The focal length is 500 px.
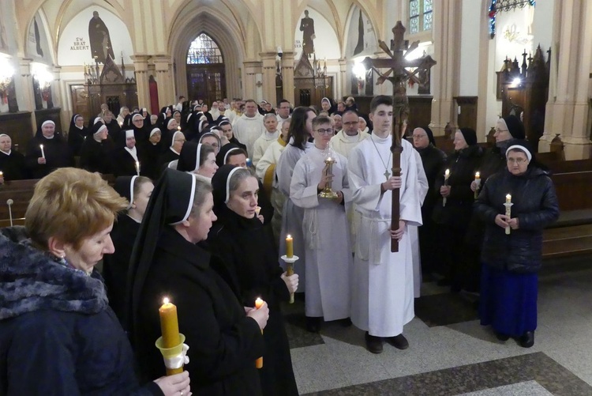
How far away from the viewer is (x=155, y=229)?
5.85 feet

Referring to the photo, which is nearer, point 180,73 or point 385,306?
point 385,306

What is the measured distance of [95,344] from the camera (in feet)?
4.77

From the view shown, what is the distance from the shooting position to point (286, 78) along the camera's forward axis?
19109 mm

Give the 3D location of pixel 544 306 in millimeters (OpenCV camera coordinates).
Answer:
(2439, 1062, 4895)

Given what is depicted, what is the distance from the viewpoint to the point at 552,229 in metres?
5.36

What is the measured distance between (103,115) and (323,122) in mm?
10728

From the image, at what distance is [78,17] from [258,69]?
928 cm

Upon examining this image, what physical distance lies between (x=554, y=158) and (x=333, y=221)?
6.11 metres

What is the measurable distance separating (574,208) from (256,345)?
5.43m

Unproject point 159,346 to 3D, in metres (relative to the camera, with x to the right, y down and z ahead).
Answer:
(-0.43, 0.47, 1.58)

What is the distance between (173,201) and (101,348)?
0.59 m

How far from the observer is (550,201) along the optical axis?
3.95 metres

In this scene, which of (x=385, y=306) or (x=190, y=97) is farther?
(x=190, y=97)

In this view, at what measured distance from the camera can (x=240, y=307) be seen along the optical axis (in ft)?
6.89

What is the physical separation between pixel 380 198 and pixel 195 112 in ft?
32.4

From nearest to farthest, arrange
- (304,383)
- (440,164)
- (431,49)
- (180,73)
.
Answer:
(304,383) < (440,164) < (431,49) < (180,73)

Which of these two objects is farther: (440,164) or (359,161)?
(440,164)

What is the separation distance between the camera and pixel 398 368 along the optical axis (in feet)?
12.7

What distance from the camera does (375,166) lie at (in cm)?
416

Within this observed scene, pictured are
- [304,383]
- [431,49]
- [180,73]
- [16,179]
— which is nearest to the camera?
[304,383]

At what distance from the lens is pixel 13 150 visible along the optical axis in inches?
314

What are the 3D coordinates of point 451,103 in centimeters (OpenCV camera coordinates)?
(444, -271, 1427)
